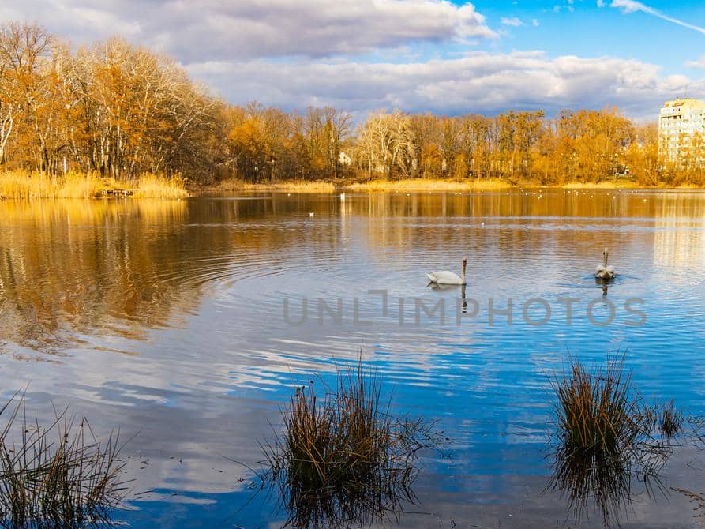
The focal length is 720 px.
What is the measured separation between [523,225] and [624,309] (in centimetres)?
2232

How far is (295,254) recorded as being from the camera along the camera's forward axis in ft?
80.5

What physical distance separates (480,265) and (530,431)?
1449cm

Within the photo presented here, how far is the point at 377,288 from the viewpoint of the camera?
700 inches

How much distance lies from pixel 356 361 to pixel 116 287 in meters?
9.55

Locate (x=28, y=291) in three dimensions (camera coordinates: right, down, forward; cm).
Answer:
(-715, 66, 1749)

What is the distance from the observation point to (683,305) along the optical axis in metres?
14.7

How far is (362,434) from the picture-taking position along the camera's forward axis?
6630 millimetres

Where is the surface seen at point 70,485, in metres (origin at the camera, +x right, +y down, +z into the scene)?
(-2.24, 1.79, 6.13)

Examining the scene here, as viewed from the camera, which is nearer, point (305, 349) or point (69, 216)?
point (305, 349)

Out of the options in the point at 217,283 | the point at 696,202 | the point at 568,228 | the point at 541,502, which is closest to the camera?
the point at 541,502

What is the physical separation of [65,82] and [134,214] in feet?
86.9

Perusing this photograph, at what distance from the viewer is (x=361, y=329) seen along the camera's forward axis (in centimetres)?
1328

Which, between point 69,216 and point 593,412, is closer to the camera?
point 593,412

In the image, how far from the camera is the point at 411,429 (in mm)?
7586

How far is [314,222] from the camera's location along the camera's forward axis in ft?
128

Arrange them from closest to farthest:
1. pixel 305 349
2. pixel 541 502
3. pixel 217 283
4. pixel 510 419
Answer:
pixel 541 502
pixel 510 419
pixel 305 349
pixel 217 283

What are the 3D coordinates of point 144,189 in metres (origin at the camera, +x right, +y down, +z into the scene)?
(-16.02, -5.74, 60.45)

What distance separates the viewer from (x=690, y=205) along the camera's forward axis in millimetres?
54121

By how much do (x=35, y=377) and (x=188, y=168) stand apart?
68.7 metres

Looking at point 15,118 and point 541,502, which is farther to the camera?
point 15,118

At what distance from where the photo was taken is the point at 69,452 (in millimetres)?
6623

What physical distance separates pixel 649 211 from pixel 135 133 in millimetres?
42469
